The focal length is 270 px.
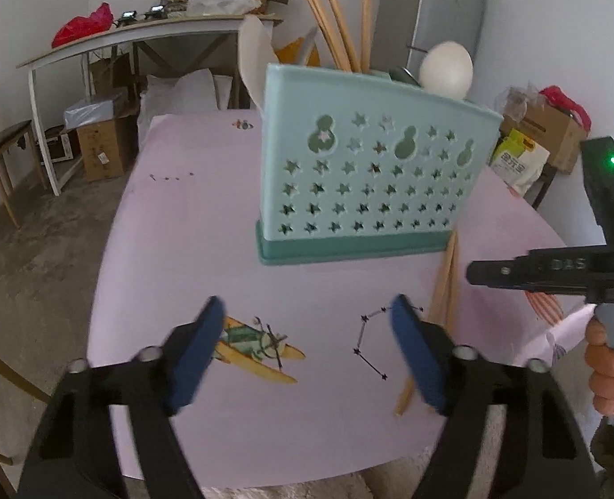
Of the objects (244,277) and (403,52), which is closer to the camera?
(244,277)

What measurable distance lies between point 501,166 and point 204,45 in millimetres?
2008

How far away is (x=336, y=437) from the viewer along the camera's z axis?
0.420ft

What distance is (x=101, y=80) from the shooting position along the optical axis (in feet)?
3.747

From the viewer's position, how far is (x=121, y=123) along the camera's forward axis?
40.02 inches

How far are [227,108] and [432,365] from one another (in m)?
1.666

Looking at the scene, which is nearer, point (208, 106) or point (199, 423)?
point (199, 423)

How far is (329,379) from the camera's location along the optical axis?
6.15 inches

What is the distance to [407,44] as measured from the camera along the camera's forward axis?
4.516 feet

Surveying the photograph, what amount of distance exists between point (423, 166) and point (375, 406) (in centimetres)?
16.8

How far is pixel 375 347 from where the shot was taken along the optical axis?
176 millimetres

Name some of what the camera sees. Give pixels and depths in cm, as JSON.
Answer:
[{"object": "mint-green utensil holder", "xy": [379, 179], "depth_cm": 18.3}, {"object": "round bowl", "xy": [447, 68], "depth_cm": 14.7}]

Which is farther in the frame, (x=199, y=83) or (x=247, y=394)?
(x=199, y=83)

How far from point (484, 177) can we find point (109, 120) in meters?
1.439

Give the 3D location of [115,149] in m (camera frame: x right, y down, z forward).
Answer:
(-0.944, -0.469, 1.032)

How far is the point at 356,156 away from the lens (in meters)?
0.166

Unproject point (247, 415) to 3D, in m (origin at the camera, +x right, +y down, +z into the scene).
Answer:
(-0.033, 0.094, 0.132)

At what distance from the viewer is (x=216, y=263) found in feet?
0.697
